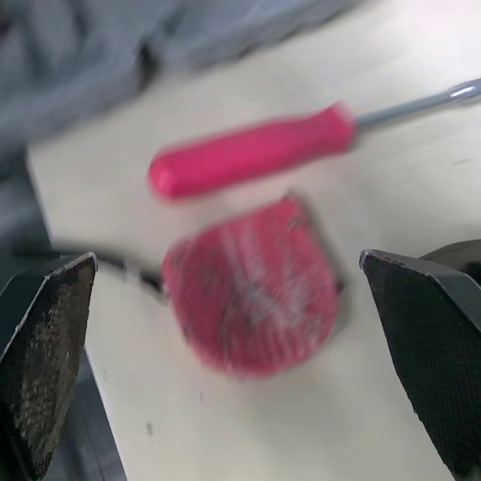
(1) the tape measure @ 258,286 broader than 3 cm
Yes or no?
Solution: yes
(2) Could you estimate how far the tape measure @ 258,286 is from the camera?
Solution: approximately 131 mm
